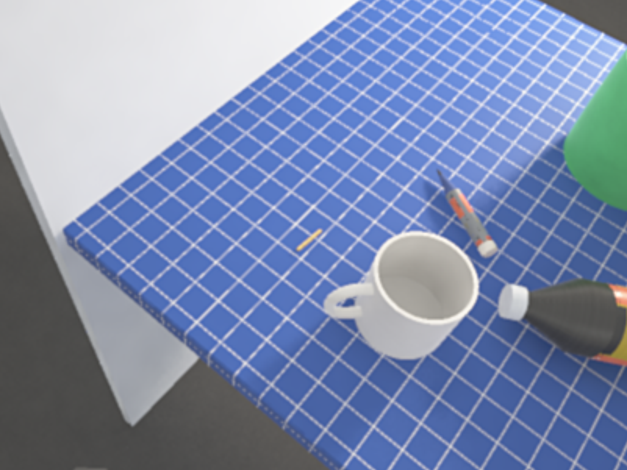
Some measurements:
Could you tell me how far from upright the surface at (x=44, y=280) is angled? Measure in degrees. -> 90
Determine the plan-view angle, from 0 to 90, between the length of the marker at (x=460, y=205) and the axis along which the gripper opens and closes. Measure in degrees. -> 68
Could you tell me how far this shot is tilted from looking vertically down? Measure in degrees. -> 34
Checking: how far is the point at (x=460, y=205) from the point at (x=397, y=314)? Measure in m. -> 0.192
